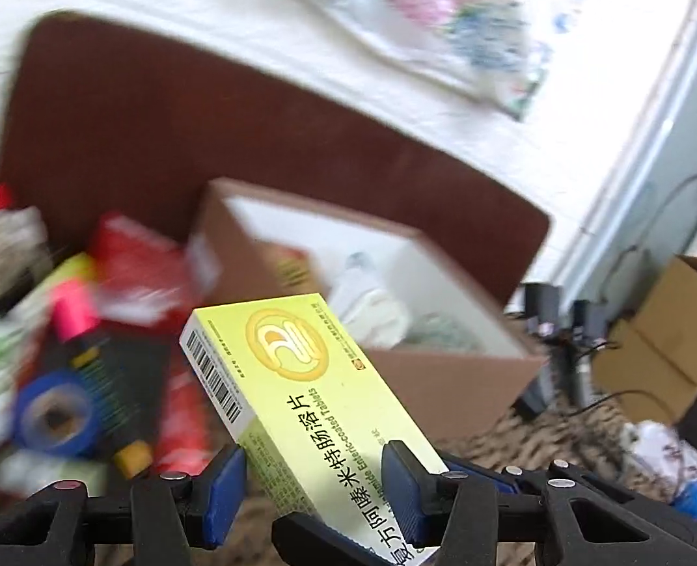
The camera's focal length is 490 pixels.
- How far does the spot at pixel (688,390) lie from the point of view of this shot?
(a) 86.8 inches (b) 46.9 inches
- b
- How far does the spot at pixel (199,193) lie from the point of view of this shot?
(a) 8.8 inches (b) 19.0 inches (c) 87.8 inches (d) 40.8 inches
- b
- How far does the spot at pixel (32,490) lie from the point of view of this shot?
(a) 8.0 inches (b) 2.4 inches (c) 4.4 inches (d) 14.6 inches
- a
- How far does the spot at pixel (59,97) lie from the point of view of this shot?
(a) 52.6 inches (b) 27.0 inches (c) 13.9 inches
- c
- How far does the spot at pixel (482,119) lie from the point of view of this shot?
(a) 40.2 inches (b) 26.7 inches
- b
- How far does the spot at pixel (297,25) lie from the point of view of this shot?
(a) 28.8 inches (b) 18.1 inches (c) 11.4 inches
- b
